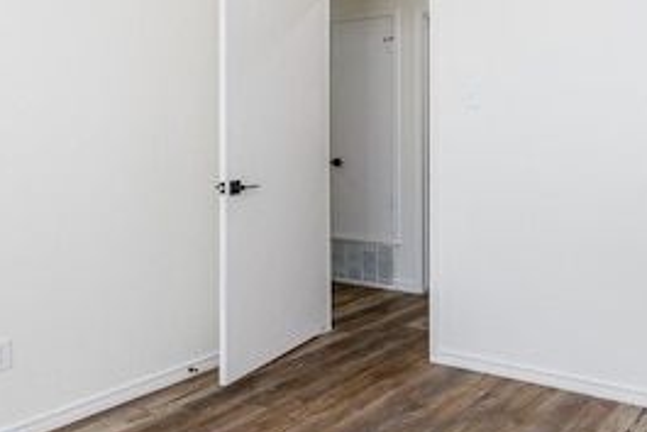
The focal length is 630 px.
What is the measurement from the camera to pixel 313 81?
3646mm

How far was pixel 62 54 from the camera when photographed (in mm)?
2912

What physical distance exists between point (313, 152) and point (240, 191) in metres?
0.64

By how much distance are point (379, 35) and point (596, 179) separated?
8.03 feet

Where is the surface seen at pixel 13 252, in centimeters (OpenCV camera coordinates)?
(-115, 11, 289)

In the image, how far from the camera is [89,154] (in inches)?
120

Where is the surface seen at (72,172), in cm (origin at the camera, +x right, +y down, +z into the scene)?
(-100, -21, 300)

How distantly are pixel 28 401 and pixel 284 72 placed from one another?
1.79m

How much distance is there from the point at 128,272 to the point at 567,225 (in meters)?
2.02

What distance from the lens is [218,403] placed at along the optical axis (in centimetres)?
314

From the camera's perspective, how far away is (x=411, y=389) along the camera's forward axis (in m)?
3.08

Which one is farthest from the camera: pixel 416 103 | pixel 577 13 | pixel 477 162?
pixel 416 103

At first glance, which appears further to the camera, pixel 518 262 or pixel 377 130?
pixel 377 130

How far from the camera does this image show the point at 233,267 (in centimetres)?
320

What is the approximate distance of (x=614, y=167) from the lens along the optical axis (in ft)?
8.47

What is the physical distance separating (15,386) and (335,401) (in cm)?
124

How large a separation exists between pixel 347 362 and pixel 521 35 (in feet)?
6.23

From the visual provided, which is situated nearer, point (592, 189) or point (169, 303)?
point (592, 189)

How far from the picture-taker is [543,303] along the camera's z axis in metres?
2.93

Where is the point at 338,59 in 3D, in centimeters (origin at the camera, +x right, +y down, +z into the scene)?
(14, -123, 492)

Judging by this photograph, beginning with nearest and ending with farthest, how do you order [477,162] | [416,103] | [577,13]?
[577,13] → [477,162] → [416,103]

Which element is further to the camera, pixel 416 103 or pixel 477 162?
pixel 416 103

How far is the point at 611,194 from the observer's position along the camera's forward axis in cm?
261
